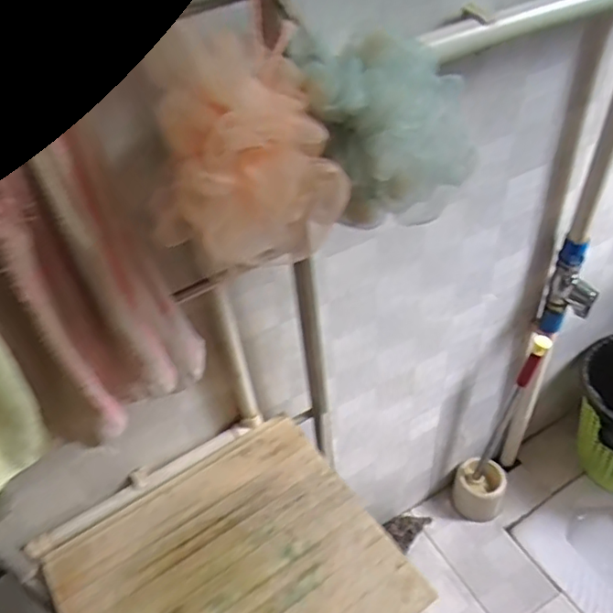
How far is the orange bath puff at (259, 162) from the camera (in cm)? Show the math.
Endpoints: (231, 33), (231, 267)
Actual span: about 17.6 cm
Span in pixels = 267 - 33 = 234 px
Focal length: about 590 px
Distance = focal length * actual span / span in pixels = 590 * 17.6 / 234 = 44.4 cm
